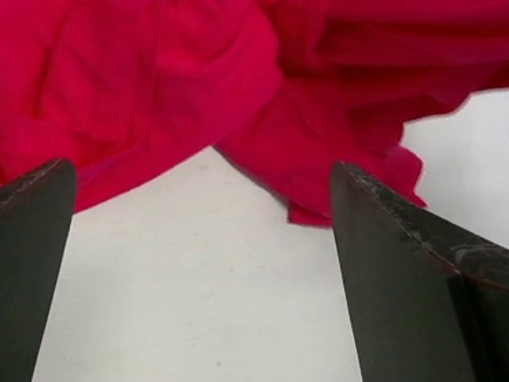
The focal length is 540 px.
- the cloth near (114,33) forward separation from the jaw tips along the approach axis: 0.147 meters
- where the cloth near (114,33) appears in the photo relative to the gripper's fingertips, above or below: above
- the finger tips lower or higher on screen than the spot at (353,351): higher
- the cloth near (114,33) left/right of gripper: left
